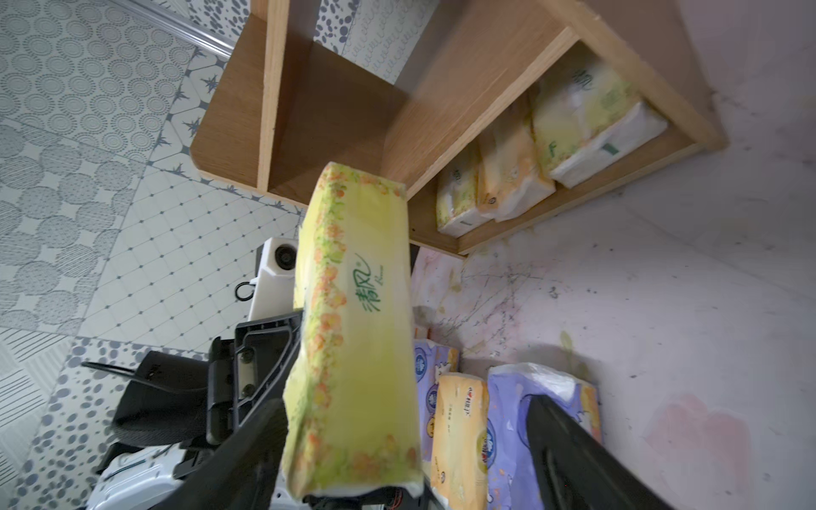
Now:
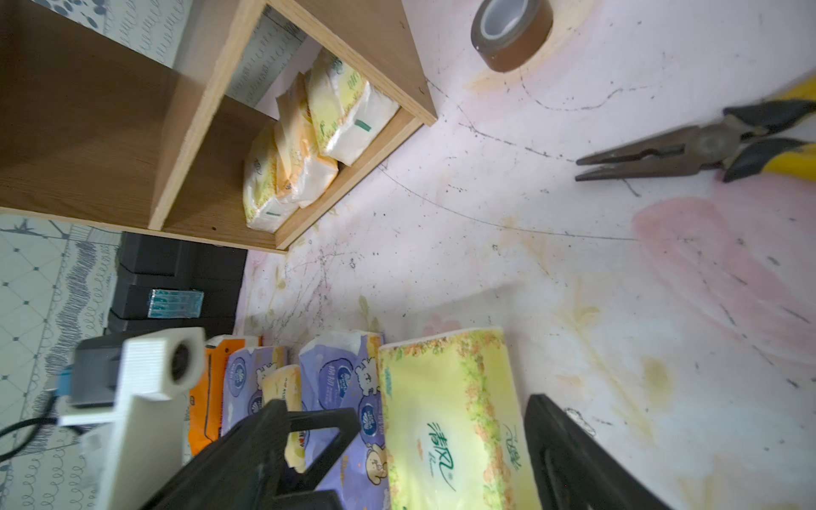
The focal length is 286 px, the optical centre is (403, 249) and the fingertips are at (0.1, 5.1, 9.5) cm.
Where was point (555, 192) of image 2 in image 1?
out of view
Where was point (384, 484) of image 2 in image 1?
out of view
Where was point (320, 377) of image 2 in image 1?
[519, 408]
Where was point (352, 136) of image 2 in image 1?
[591, 160]
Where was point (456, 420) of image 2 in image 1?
out of view
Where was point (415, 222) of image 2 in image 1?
[667, 270]
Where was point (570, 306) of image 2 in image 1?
out of view
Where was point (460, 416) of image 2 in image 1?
out of view
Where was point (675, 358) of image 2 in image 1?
out of view
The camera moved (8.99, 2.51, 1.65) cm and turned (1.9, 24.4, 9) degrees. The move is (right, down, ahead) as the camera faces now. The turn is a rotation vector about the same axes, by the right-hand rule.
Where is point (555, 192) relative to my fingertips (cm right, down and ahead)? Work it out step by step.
Same point in image 1: out of view, so can't triangulate
Depth by eye ≈ 20.0 cm
Right of the camera ≈ 10.6 cm
Down from the camera ≈ -3.7 cm
Offset = (right, down, depth) - fingertips = (10.6, -3.7, 20.0) - (0.1, 5.1, 9.5) = (10.5, -8.8, 10.5) cm
Would the fingertips close on that exact spot? no
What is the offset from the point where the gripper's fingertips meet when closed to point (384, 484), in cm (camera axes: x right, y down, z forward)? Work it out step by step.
Same point in image 1: out of view, so can't triangulate
Depth by eye ≈ 22.9 cm
Right of the camera ≈ -1.6 cm
Down from the camera ≈ 17.6 cm
Offset = (right, down, depth) - fingertips = (-1.6, 17.6, 22.9) - (0.1, 5.1, 9.5) = (-1.7, 12.5, 13.4) cm
Would the fingertips close on that exact spot? no
